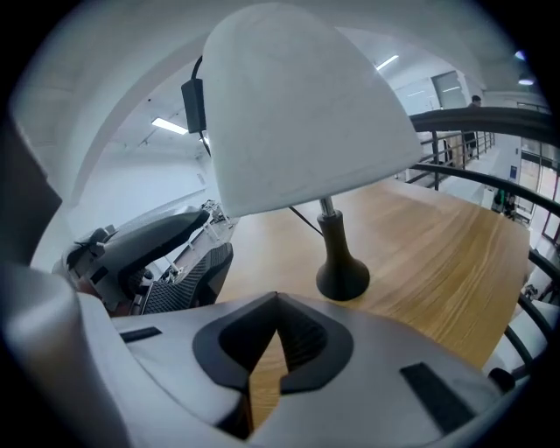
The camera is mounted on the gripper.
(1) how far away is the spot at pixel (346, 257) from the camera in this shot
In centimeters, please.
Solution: About 19.6 centimeters from the camera.
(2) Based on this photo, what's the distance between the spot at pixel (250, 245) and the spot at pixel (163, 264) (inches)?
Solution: The distance is about 128.2 inches.
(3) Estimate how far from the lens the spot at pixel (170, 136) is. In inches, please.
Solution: The depth is 114.8 inches.
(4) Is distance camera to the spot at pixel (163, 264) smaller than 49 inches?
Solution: No
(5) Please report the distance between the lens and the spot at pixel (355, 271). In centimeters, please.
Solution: About 19.8 centimeters.
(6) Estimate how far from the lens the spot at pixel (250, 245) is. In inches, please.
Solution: 18.4 inches from the camera.
